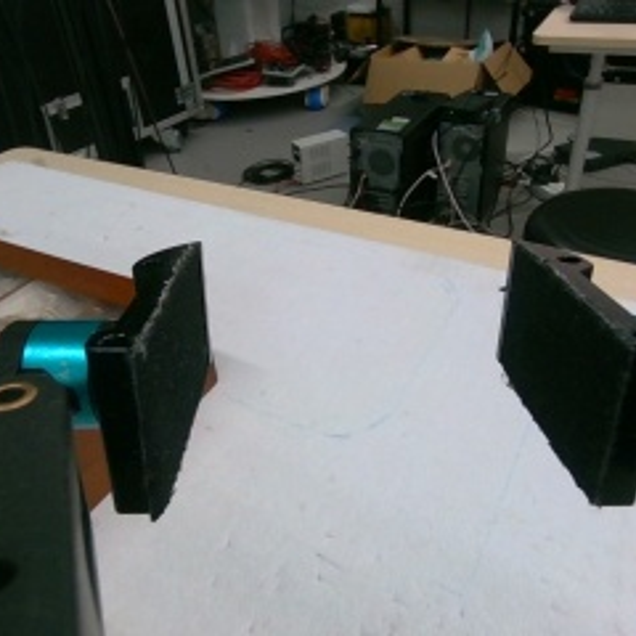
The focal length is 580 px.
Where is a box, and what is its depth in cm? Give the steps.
Pixel: (417, 64)
Opposite edges: (370, 71), (524, 62)
Span in pixels = √((524 − 370)² + (71 − 62)²) = 154 px
True span ≈ 67.4 cm
Distance = focal length × true span / span in pixels = 580 × 67.4 / 154 = 253.8 cm
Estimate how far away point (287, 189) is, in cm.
215.4
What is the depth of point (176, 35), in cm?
246.3
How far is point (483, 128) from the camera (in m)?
1.67
